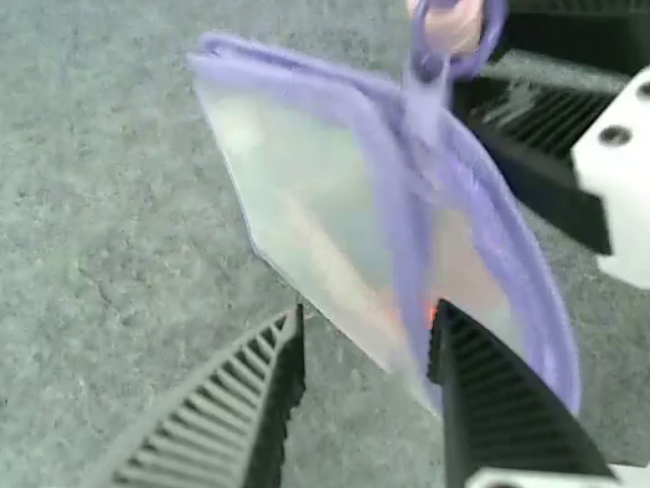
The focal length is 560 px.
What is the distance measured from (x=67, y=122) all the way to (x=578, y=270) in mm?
339

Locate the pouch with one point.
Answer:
(314, 191)

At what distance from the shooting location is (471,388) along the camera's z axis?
10.0 centimetres

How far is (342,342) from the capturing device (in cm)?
33.2

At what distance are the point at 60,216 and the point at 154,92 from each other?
0.098 m

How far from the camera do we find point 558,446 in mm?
83

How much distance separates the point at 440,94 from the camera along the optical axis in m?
0.131

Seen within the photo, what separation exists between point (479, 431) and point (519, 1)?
0.109 metres

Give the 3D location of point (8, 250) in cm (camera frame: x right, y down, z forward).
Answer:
(-17.7, 0.3, 32.2)

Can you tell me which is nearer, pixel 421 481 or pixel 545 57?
pixel 545 57

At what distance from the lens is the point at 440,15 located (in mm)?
114

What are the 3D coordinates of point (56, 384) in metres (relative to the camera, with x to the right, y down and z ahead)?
(-0.141, 0.074, 0.305)

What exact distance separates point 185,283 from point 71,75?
15.5 cm

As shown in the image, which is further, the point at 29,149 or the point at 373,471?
the point at 29,149

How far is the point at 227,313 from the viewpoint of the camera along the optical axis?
0.328m

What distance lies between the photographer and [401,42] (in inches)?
15.91

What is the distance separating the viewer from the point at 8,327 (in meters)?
0.310

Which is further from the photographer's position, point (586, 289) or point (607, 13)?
point (586, 289)
